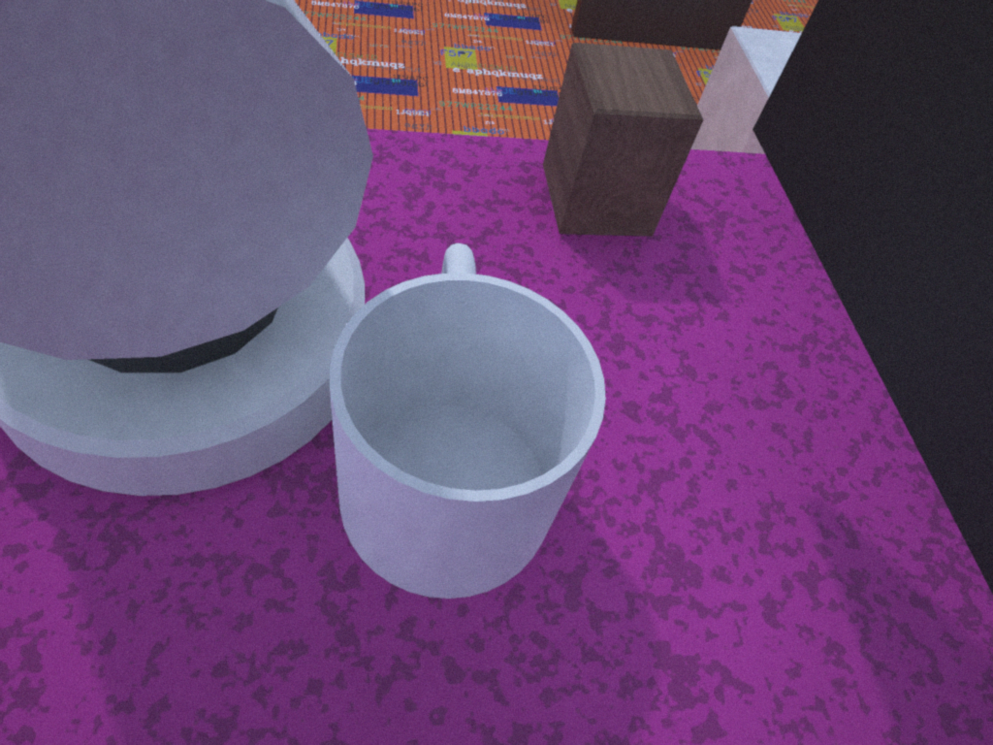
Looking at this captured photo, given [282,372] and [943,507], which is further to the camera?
[943,507]

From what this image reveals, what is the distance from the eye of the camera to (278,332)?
0.249 metres

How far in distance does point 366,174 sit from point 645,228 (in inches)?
7.92

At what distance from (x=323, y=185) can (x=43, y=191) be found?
0.063 metres

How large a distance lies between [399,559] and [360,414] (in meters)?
0.053

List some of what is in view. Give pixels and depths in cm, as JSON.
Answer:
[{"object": "mug", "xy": [459, 423], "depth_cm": 27.4}]

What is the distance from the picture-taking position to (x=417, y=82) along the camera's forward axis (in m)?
1.714

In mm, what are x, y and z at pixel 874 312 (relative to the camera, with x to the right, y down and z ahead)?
(93, -15, 172)

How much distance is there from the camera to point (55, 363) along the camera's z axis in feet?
0.751

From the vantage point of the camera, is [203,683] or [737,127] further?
[737,127]

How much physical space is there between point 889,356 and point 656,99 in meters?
0.182

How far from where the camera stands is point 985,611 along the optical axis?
10.39 inches

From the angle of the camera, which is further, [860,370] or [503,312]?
[860,370]

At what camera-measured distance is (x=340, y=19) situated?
183.0 centimetres

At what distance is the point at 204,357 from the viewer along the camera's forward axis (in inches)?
9.21

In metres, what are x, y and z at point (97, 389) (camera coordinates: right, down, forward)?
(-0.129, 0.005, 0.226)

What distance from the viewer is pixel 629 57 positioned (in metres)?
0.323

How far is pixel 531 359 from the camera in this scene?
239 millimetres
